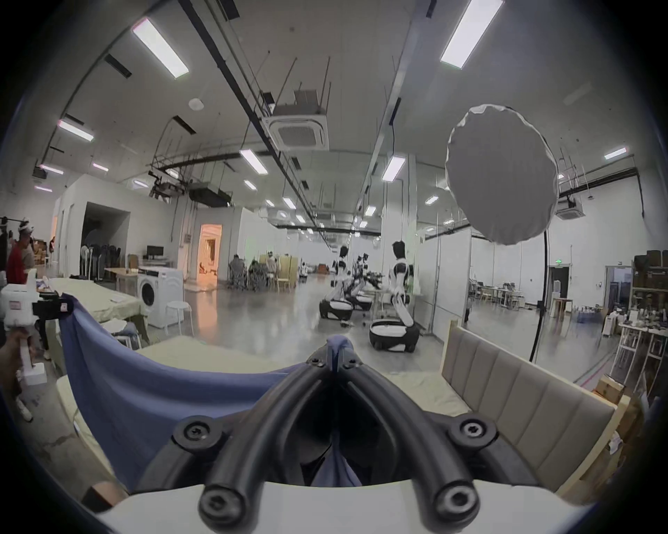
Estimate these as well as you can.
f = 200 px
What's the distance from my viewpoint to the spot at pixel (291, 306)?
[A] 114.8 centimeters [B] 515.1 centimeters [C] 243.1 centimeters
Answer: [B]
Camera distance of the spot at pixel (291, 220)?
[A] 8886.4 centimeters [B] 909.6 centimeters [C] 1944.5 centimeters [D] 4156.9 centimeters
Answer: [B]
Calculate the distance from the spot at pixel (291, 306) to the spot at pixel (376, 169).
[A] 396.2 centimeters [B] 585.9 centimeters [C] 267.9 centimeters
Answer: [B]
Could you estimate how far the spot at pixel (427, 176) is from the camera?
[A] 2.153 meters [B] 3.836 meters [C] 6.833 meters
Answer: [C]
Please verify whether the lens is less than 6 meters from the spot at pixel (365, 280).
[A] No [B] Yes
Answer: [B]
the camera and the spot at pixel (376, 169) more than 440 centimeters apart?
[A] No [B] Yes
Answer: [B]
